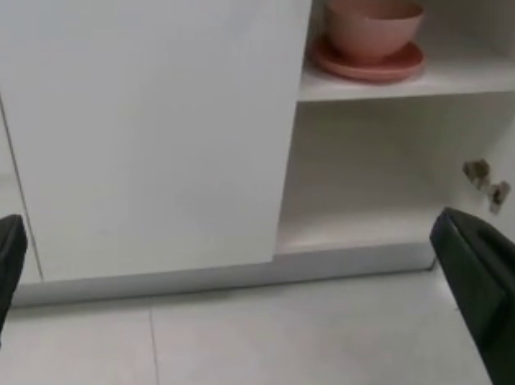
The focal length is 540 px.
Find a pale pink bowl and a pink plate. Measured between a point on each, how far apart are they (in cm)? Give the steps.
Pale pink bowl: at (378, 35), depth: about 76.0 cm
Pink plate: at (402, 66), depth: about 77.9 cm
Gap in the image plane: about 5.6 cm
Depth gap = 77.9 - 76.0 = 1.9 cm
Distance = sqrt(gap in the image plane^2 + depth gap^2) = sqrt(5.6^2 + 1.9^2) = 5.9 cm
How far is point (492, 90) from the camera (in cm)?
79.8
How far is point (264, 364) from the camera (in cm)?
88.6
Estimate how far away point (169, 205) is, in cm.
80.7
